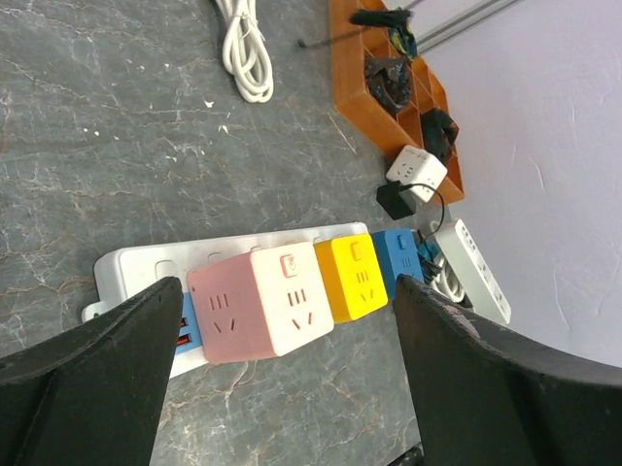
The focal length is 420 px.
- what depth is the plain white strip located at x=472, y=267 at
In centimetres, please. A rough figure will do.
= 58
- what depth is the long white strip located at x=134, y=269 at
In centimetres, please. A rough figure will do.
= 23
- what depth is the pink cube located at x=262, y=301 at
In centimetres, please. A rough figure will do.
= 22
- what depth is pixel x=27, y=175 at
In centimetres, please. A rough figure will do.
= 23
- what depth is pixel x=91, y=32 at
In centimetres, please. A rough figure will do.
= 29
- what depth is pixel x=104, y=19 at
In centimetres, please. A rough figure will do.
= 30
